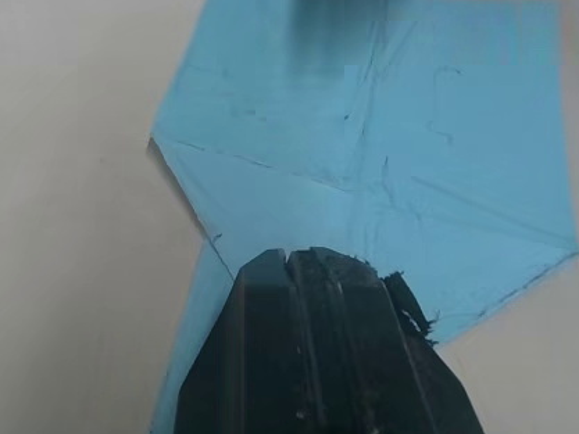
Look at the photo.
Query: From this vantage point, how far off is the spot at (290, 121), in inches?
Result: 4.4 in
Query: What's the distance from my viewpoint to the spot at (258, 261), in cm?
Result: 8.1 cm
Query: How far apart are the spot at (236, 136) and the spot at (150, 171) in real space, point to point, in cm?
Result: 1.8 cm
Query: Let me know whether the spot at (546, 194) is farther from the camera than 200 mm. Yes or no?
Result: no
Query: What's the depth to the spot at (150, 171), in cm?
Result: 10.7 cm
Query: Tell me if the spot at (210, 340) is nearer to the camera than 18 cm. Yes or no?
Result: yes
